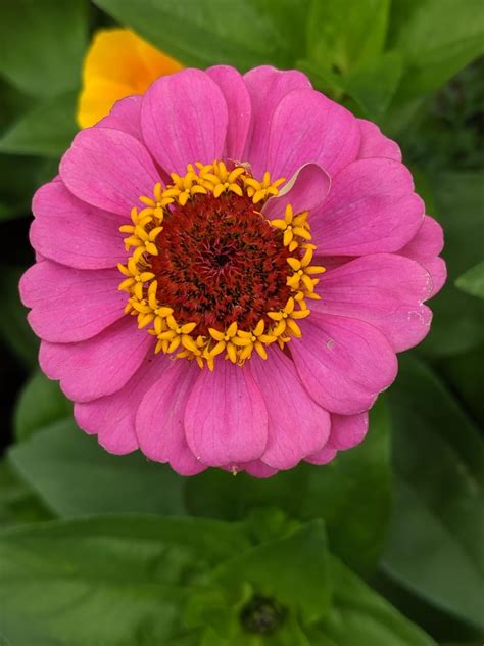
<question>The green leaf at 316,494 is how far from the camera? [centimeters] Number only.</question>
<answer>24.7</answer>
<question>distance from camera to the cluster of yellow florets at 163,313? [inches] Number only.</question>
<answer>8.0</answer>
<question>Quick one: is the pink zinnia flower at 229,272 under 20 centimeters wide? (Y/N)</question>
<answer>Y</answer>
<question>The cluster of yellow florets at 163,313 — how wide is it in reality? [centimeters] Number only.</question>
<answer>3.3</answer>
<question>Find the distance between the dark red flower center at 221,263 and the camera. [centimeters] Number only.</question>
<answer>21.0</answer>
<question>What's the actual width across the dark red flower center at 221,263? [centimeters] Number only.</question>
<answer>2.4</answer>
